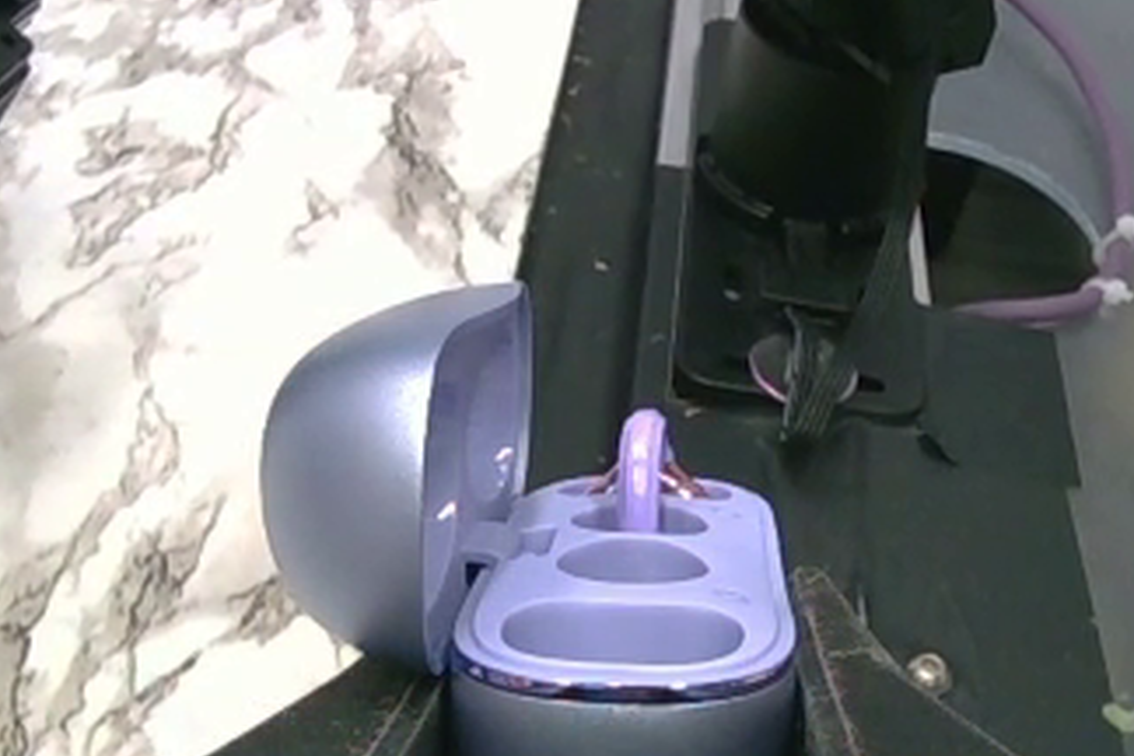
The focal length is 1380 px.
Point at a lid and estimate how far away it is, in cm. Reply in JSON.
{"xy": [397, 425], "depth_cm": 9.7}
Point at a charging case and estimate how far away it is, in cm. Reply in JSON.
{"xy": [624, 687], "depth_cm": 9.6}
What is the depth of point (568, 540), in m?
0.124
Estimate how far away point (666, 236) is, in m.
0.422
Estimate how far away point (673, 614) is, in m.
0.108
